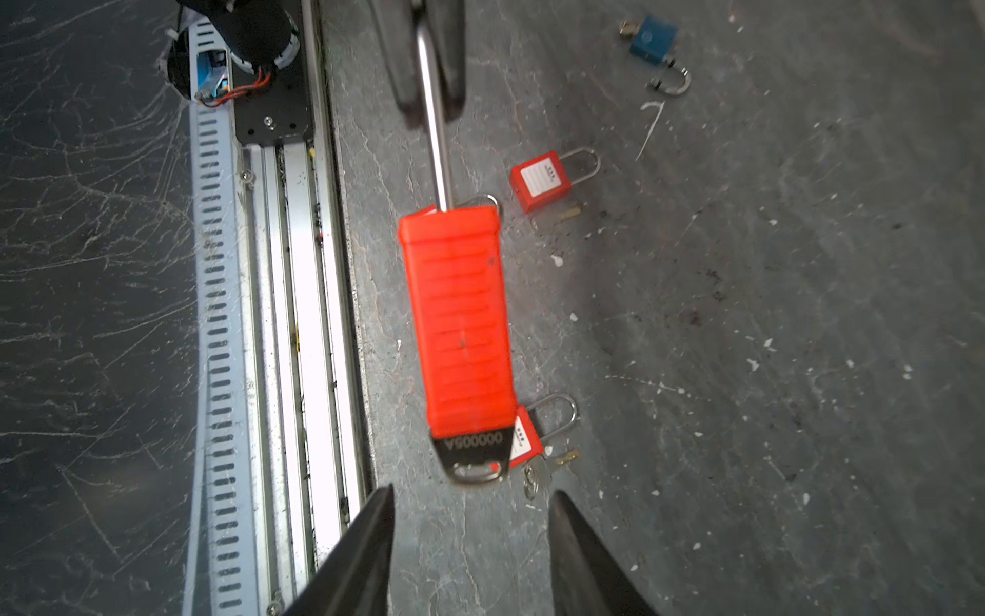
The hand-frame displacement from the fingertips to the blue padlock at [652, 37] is 0.190 meters right, 0.159 meters up and 0.366 meters forward.
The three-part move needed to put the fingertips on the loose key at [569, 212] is 0.099 meters right, 0.014 meters up and 0.276 meters forward.
